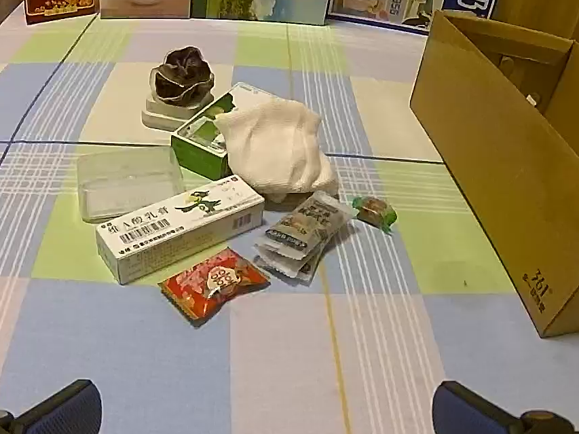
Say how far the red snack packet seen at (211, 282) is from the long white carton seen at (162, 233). approx. 49 mm
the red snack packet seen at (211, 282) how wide approx. 32 mm
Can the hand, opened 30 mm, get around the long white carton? no
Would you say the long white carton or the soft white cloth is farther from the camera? the soft white cloth
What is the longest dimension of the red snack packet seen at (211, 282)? approx. 60 mm
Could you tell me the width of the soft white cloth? approx. 76 mm
